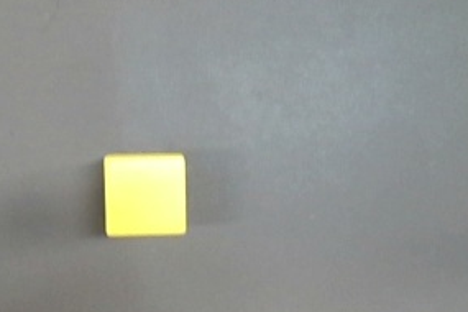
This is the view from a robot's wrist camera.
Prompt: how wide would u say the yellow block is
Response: 4.8 cm.

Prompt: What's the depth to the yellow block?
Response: 38.8 cm.

